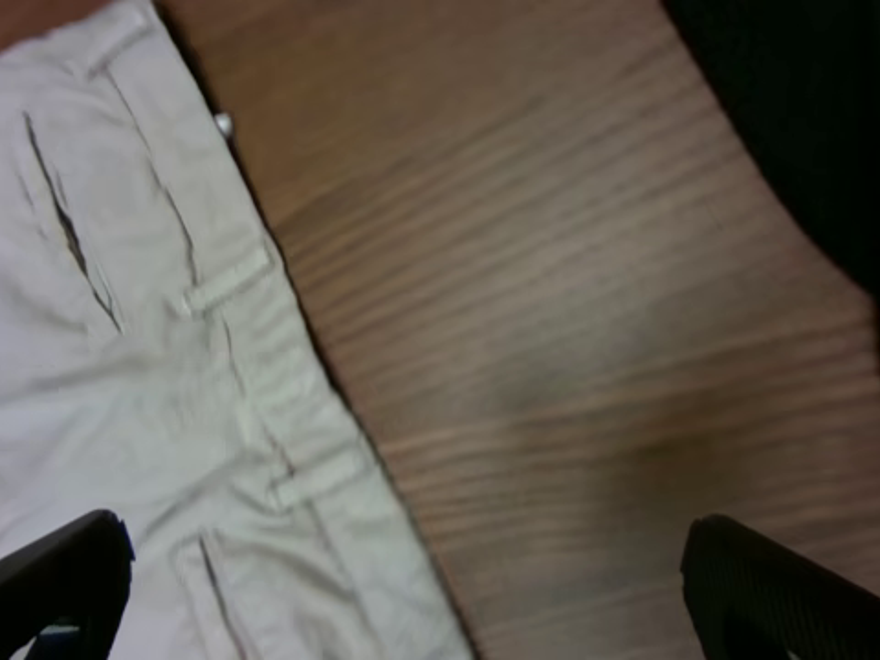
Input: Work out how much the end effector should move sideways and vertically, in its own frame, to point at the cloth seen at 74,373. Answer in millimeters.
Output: In the tool frame, pointing the fingers straight at the cloth seen at 74,373 calls for a shift of 184 millimeters to the left and 87 millimeters down.
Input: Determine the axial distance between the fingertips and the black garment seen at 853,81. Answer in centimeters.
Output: The black garment seen at 853,81 lies ahead of the gripper tips, along the gripper axis, by 15.0 centimeters.
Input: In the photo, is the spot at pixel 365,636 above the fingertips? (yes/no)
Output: No.
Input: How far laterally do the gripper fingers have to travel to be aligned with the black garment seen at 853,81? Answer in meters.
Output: Seen from the wrist camera, the black garment seen at 853,81 is offset from the fingertips by 0.154 meters to the right.
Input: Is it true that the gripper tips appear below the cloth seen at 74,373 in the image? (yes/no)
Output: Yes.
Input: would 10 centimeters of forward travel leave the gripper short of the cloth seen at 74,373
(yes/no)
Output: yes
